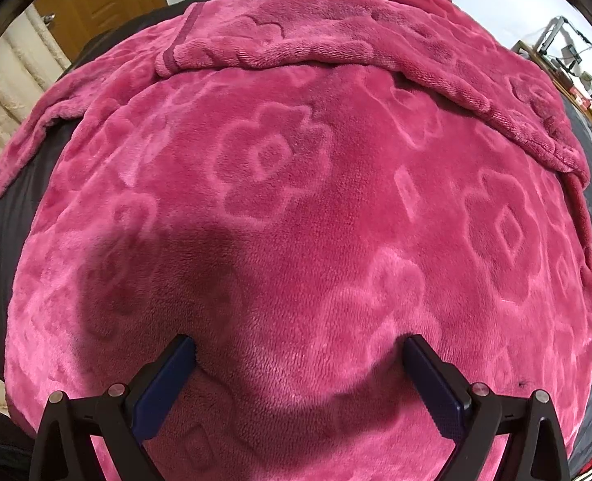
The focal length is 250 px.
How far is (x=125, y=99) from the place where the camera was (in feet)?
0.506

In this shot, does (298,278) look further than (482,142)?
No

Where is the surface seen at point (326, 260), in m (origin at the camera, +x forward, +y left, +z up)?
(0.106, -0.013, -0.008)

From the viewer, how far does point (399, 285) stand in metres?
0.107

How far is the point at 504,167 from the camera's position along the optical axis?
4.83 inches

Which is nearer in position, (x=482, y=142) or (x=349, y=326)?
(x=349, y=326)

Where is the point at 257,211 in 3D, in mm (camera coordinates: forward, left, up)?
(115, 18, 13)

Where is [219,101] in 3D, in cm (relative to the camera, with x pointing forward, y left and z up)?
(14.0, 4.9, 9.0)

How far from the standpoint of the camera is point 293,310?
10.0 cm

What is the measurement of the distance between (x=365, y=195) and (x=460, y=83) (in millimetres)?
127

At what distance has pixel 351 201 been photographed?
0.365 ft

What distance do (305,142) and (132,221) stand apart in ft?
0.339

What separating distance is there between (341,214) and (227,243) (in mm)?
53

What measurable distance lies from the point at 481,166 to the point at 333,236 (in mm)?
115

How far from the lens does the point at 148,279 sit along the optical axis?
0.361 feet

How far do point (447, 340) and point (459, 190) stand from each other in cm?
8.4

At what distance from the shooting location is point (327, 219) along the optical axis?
0.110 metres

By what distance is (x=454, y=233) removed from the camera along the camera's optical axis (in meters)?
0.114

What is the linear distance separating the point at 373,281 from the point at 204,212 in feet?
0.280

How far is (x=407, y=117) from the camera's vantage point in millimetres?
133

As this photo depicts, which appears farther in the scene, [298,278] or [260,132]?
[260,132]
